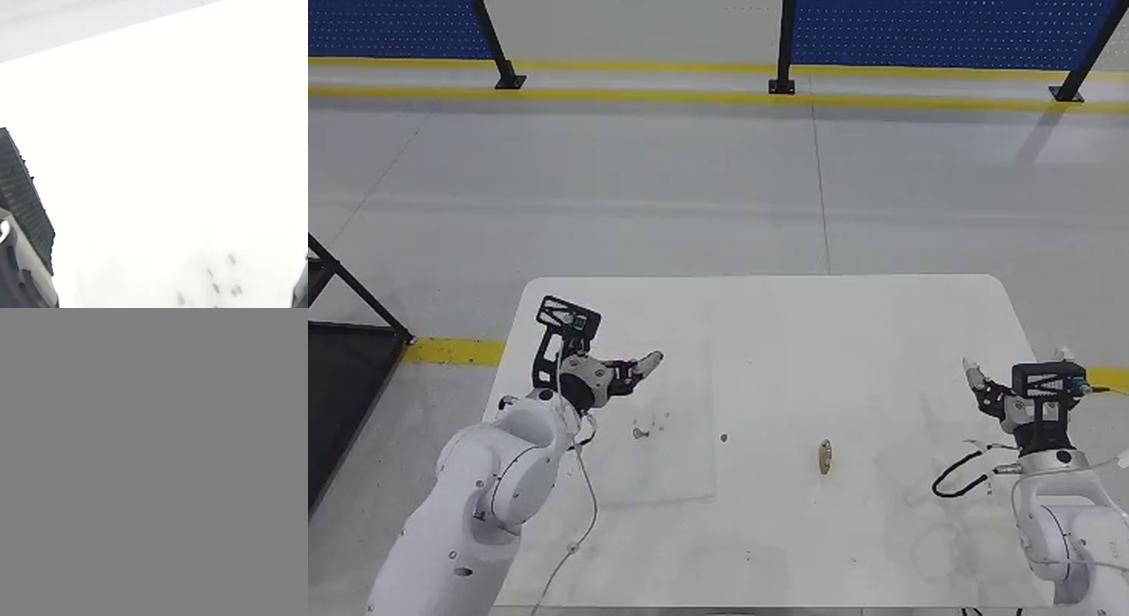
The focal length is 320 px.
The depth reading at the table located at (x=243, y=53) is 38.9cm.
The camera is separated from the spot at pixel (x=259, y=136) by 33.7cm.
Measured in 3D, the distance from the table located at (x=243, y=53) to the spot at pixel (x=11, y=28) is 120.9cm.
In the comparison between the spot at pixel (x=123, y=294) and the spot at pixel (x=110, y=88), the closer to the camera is the spot at pixel (x=123, y=294).
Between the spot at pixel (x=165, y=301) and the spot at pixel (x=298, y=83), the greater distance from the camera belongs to the spot at pixel (x=298, y=83).
